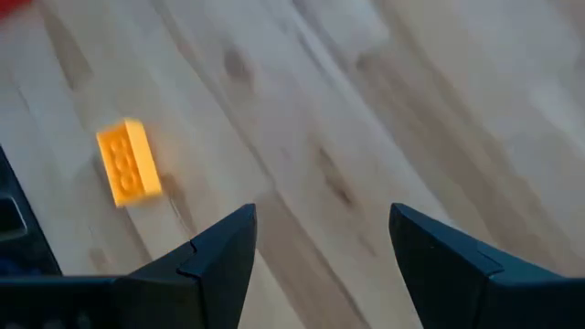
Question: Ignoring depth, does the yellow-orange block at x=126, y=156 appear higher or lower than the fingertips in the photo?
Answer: higher

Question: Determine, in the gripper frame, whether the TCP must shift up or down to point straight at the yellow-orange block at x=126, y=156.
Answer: down

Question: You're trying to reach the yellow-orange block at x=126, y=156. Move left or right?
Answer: left

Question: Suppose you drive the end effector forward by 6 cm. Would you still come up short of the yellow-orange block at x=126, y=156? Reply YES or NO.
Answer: YES

